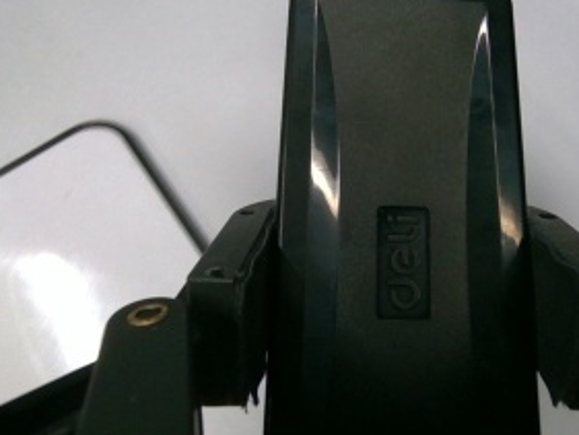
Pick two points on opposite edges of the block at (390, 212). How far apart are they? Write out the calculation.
True span ≈ 4.2 cm
Opposite edges: (279, 212), (522, 212)
Span in pixels = 522 − 279 = 243 px
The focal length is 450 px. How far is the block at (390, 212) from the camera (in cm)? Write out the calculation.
Distance = focal length × true span ÷ span in pixels = 450 × 4.2 ÷ 243 = 7.8 cm
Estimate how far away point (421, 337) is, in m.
0.070
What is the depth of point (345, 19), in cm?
8.6
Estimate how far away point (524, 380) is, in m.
0.070
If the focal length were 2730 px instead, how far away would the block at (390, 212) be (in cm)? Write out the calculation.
Distance = focal length × true span ÷ span in pixels = 2730 × 4.2 ÷ 243 = 47.2 cm
